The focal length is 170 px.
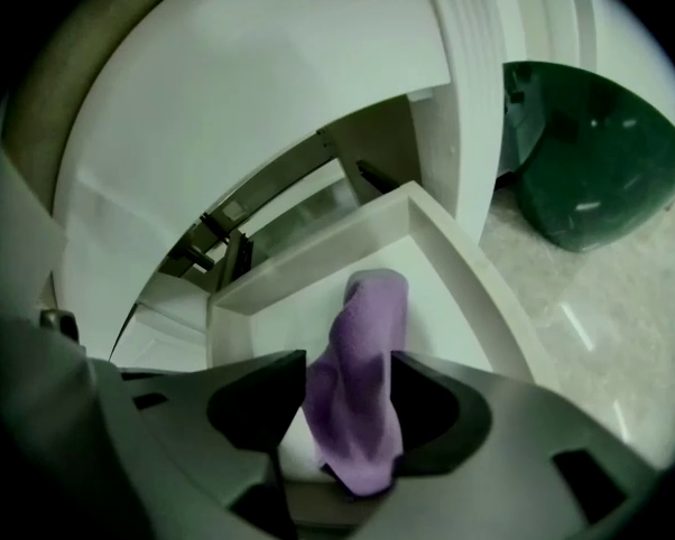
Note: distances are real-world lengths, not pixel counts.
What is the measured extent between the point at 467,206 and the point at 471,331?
106 millimetres

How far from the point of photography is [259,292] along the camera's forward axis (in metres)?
0.181

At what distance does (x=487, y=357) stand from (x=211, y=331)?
25.8cm

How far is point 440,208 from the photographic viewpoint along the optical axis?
0.360 feet

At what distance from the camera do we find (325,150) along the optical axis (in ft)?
1.451

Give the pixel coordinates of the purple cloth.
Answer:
[368, 325]

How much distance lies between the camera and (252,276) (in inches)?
6.32

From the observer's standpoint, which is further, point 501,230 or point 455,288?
point 501,230

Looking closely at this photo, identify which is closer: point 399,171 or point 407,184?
point 407,184

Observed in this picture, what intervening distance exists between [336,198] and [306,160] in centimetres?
16.6

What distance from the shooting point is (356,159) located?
305 millimetres

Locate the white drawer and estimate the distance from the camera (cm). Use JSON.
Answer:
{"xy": [463, 280], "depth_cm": 10.2}

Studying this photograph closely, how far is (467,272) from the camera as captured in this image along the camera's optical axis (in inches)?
3.71

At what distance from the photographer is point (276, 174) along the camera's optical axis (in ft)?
1.562

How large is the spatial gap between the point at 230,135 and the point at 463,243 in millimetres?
140

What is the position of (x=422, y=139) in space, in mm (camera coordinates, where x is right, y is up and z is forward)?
(65, 103, 103)

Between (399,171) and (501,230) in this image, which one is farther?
(501,230)

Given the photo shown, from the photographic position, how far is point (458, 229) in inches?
3.88

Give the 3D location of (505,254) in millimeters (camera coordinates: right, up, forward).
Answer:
(692, 60, 516)
